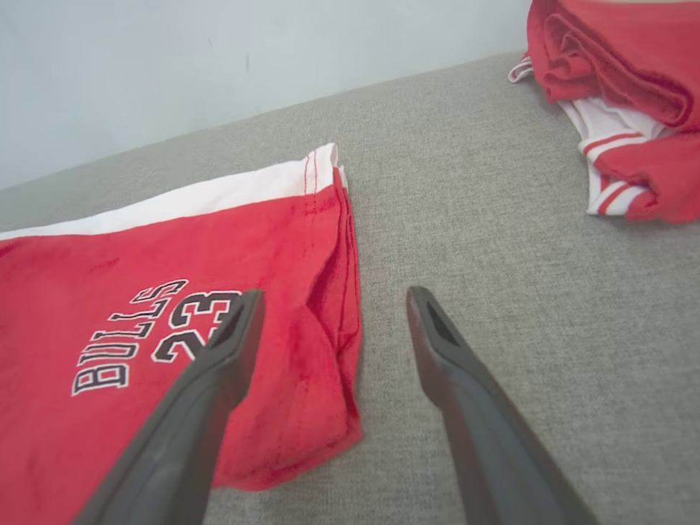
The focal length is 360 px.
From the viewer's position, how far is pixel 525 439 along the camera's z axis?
61mm

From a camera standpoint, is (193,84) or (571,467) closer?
(571,467)

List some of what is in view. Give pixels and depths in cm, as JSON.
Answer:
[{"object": "shorts", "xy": [28, 329], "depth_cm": 17.8}]

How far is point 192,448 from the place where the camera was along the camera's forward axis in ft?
0.202

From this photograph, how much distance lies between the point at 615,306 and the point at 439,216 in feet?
0.263

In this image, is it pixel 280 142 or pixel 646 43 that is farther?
pixel 280 142

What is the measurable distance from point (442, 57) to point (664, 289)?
41.5 centimetres

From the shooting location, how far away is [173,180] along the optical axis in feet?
0.969

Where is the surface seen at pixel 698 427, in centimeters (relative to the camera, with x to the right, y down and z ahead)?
(10.1, 4.7, 9.5)

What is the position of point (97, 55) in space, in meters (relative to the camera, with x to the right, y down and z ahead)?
(-0.324, -0.265, 0.464)

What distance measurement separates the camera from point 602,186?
0.155 meters

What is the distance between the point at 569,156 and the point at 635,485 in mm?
149

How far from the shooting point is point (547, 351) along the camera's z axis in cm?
11.9

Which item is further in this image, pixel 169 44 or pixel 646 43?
pixel 169 44

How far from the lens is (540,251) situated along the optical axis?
0.146 meters

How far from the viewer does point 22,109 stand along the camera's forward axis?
51.5cm

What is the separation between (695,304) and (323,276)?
13.8 cm

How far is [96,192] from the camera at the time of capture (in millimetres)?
320
